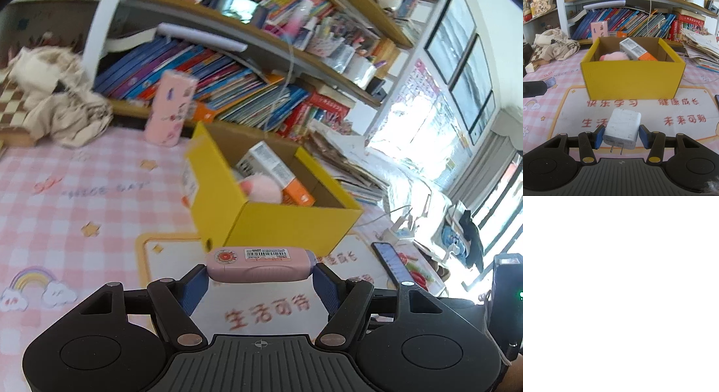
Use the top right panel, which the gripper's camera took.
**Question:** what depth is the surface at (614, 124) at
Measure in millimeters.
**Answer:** 129 mm

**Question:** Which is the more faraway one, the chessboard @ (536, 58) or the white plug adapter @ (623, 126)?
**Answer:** the chessboard

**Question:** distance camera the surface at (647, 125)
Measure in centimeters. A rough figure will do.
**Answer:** 25 cm

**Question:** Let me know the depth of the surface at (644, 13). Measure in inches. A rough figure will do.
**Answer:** 20 in

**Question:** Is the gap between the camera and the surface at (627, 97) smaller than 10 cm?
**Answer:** no

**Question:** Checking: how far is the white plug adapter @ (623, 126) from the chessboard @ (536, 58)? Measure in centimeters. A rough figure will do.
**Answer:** 63 cm

